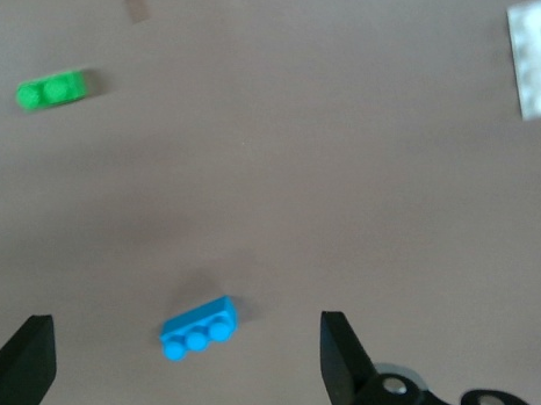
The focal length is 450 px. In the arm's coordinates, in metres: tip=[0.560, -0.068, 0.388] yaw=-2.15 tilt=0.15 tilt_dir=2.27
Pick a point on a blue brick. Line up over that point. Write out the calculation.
Blue brick: at (197, 326)
Going straight down, the gripper lands at: (223, 128)
Error right in the picture ≈ -0.036 m
Error up in the picture ≈ -0.247 m
Picture right, in the arm's axes = (cos(yaw), sin(yaw)) = (cos(-2.15), sin(-2.15)) = (-0.547, -0.837)
Picture up, in the arm's axes = (-sin(yaw), cos(yaw)) = (0.837, -0.547)
Move = error right × picture right + error up × picture up = -0.036 × (-0.547, -0.837) + (-0.247) × (0.837, -0.547) = (-0.187, 0.165) m
New position = tip + move = (0.560, -0.068) + (-0.187, 0.165) = (0.373, 0.097) m
Distance to move = √((-0.187)² + 0.165²) = 0.249 m
Lined up already (within 0.02 m)? 0.249 ≥ 0.02, so no
